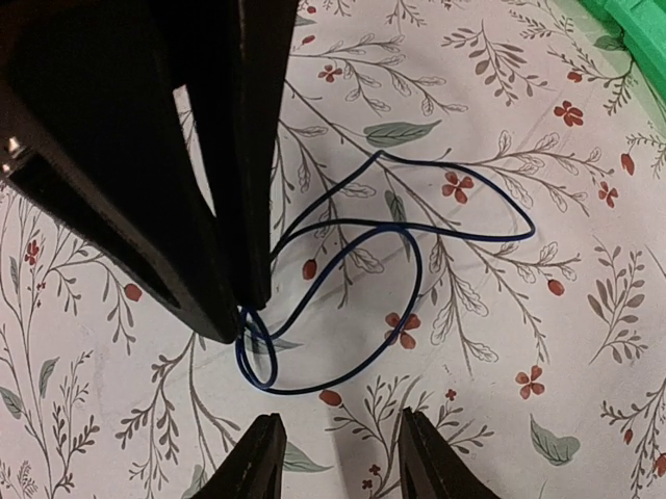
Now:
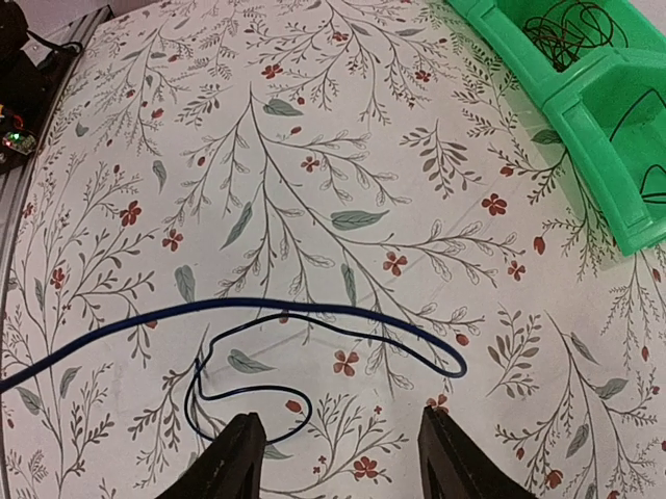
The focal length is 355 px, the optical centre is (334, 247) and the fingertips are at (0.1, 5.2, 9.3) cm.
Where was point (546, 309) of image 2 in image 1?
[647, 243]
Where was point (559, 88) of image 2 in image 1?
out of view
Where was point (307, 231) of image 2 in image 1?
[333, 152]
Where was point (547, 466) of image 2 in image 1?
[656, 449]
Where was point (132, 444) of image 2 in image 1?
[122, 454]
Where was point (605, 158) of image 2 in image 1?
out of view
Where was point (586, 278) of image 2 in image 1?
out of view
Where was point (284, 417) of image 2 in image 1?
[318, 414]
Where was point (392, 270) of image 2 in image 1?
[455, 196]
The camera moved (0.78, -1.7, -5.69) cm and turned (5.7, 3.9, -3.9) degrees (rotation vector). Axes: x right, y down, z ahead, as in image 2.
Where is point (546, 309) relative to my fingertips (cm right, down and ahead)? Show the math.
Same point in image 1: (647, 243)
Lens distortion: too large to triangulate
Depth by eye ≈ 18.4 cm
Right of the camera ≈ 12.7 cm
Down from the camera ≈ 3.7 cm
Offset = (right, down, depth) − fingertips = (12.7, 3.7, 18.4) − (0.1, 5.2, 9.3) = (12.6, -1.5, 9.1) cm
Between the fingers? no
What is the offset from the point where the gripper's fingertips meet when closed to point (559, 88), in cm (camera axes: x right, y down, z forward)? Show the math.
Same point in image 1: out of view, so can't triangulate
Depth by eye ≈ 19.8 cm
Right of the camera ≈ 15.8 cm
Down from the camera ≈ -11.1 cm
Offset = (right, down, depth) − fingertips = (15.8, -11.1, 19.8) − (0.1, 5.2, 9.3) = (15.7, -16.3, 10.5) cm
Between the fingers? no
